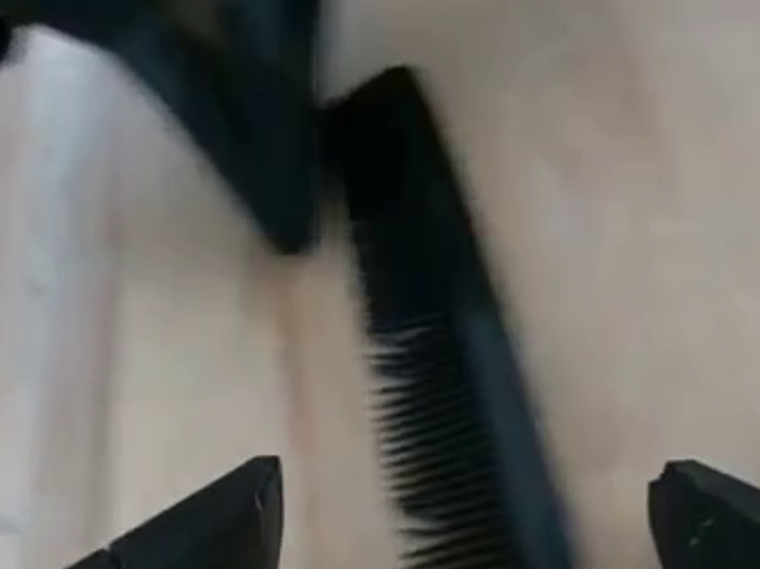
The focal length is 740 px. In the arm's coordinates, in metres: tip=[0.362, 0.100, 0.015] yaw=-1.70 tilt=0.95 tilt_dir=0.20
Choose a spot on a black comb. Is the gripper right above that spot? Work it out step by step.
Black comb: pixel (488, 558)
Spot straight below the gripper: (504, 522)
Offset right in the picture: about -0.003 m
Offset up in the picture: about -0.006 m
Picture right, in the arm's axes = (cos(yaw), sin(yaw)) = (cos(-1.70), sin(-1.70)) = (-0.129, -0.992)
Picture up, in the arm's axes = (-sin(yaw), cos(yaw)) = (0.992, -0.129)
Move = offset right * picture right + offset up * picture up = -0.003 * (-0.129, -0.992) + (-0.006) * (0.992, -0.129) = (-0.006, 0.004) m
Goal = tip + move = (0.362, 0.100) + (-0.006, 0.004) = (0.356, 0.104) m
Length of the move = sqrt((-0.006)^2 + 0.004^2) = 0.007 m
Lined up (within 0.02 m)? 0.007 < 0.02, so yes
